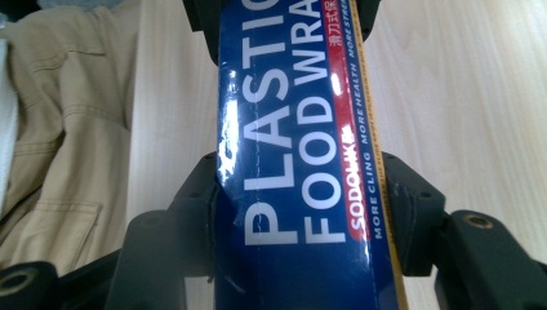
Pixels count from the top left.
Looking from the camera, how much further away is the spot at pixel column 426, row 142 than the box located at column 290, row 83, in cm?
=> 13.3
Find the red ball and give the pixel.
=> no red ball in this image
